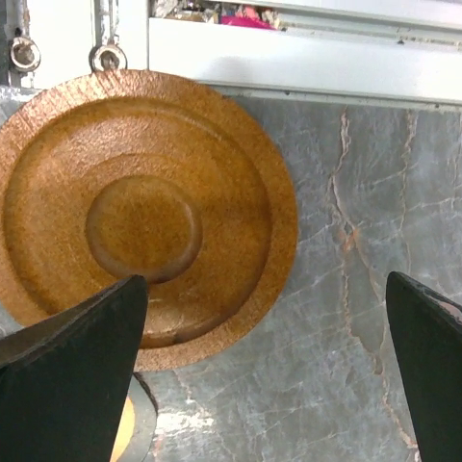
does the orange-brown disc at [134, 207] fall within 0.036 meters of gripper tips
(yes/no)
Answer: No
